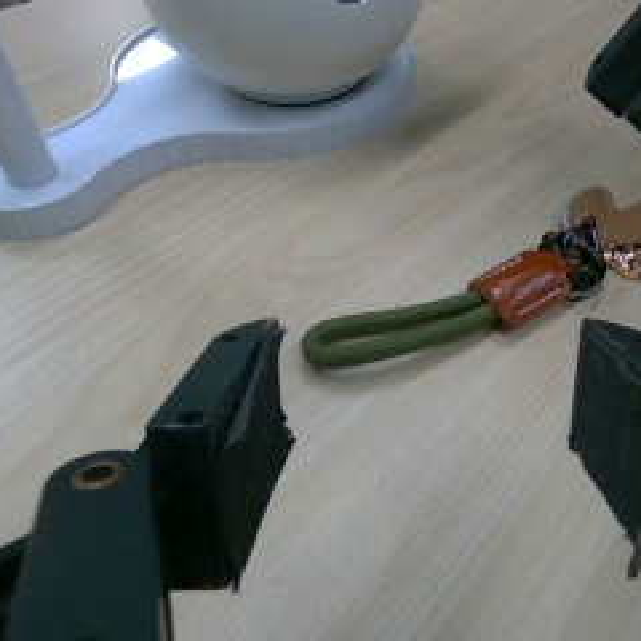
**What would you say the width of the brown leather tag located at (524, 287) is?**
0.022 m.

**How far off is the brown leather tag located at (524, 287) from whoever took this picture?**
0.209 m.

